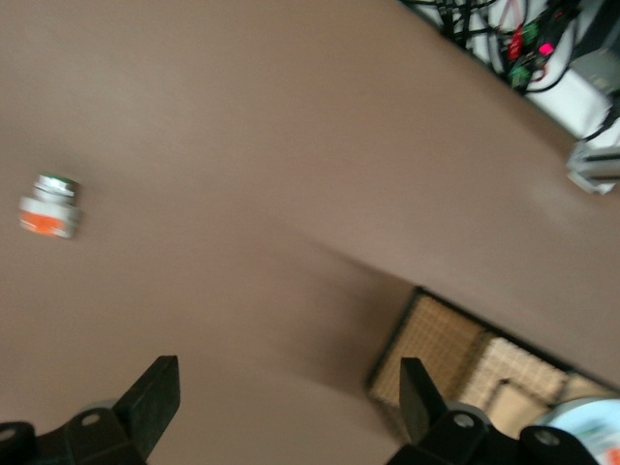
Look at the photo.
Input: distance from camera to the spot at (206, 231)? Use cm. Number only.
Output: 45.3
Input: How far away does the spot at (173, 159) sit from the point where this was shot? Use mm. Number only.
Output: 436
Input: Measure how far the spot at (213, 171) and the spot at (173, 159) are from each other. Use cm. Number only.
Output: 4.7
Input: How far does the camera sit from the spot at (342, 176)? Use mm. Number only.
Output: 474
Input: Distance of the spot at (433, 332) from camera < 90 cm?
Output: Yes
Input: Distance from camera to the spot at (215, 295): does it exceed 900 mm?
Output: No
